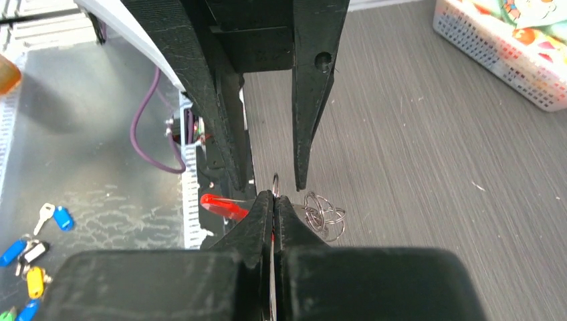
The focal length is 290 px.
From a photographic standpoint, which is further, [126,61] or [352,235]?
[126,61]

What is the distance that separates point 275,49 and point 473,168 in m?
0.48

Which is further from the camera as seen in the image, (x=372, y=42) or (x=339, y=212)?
(x=372, y=42)

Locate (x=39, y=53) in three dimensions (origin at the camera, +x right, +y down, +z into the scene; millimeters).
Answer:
(-534, -247, 636)

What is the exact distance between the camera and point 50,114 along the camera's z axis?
1.899 feet

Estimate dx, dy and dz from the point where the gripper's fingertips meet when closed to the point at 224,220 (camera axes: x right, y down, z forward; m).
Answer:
(-0.090, 0.076, 0.336)

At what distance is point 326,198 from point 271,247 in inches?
16.41

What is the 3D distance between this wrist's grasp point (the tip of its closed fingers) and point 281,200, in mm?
20

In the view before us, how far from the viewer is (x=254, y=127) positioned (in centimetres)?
54.6

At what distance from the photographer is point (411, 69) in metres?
0.57

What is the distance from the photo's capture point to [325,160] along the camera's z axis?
20.33 inches

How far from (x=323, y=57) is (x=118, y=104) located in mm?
573

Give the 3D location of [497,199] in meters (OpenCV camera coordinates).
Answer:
(0.362, 0.059, 0.476)

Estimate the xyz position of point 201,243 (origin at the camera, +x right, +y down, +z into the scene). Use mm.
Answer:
(-129, 130, 474)

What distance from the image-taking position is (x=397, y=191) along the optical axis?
49.0 centimetres

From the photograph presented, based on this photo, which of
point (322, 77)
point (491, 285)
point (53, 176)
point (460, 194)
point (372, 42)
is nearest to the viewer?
point (322, 77)

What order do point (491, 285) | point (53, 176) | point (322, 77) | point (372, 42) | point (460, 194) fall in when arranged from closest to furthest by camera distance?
point (322, 77)
point (491, 285)
point (460, 194)
point (53, 176)
point (372, 42)

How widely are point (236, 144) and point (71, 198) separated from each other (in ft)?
1.64

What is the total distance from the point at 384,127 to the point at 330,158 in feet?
0.39

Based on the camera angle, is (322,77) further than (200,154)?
No

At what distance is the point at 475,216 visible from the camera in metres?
0.47

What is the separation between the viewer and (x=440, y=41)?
591 millimetres

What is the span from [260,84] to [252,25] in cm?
44.9

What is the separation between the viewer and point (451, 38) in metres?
0.57

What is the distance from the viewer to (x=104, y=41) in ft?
2.10

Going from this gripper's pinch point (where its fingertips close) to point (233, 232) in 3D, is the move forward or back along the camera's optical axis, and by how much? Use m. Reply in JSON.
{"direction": "back", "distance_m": 0.057}

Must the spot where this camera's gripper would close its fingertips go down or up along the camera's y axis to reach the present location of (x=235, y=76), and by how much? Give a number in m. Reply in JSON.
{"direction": "up", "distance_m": 0.073}
